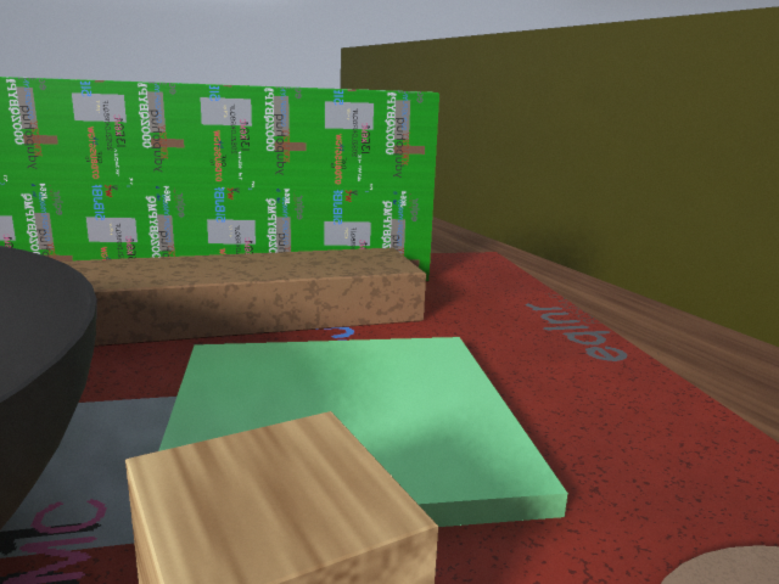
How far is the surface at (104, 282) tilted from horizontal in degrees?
0
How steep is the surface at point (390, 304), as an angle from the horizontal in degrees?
90
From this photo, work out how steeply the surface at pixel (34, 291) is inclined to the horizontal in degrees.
74
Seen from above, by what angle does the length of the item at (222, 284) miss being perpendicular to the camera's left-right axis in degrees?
72
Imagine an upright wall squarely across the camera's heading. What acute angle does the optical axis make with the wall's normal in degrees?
18
